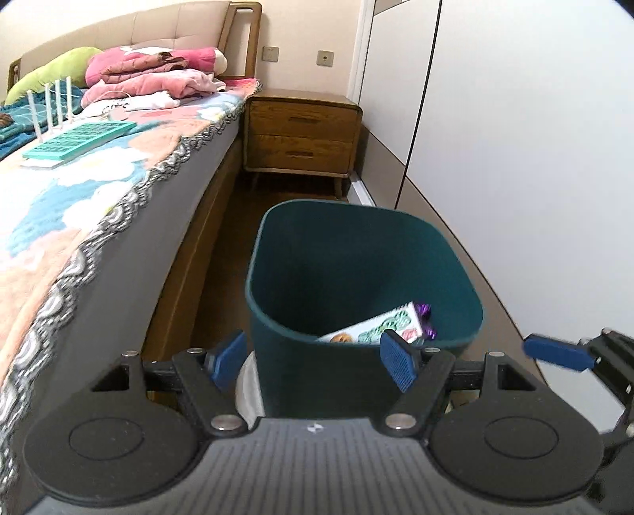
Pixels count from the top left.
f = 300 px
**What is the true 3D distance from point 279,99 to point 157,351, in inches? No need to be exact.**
42 inches

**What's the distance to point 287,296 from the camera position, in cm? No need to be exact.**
43 centimetres

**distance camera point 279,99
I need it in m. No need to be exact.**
1.07 metres

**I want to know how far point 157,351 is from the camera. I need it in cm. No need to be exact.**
36 centimetres

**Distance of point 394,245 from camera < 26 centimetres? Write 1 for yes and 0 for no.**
0

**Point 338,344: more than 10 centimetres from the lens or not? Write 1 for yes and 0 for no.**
1

